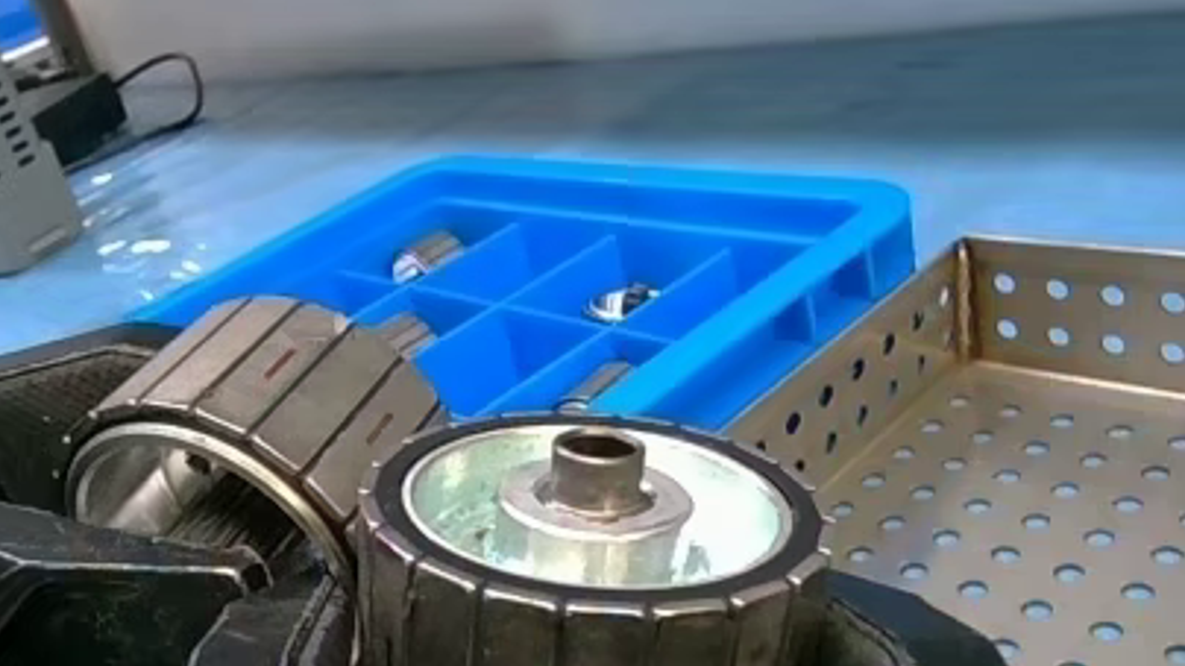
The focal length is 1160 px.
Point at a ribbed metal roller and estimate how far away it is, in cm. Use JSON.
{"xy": [591, 629], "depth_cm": 7.6}
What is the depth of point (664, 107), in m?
0.638
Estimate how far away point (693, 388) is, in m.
0.273
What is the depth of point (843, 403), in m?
0.309
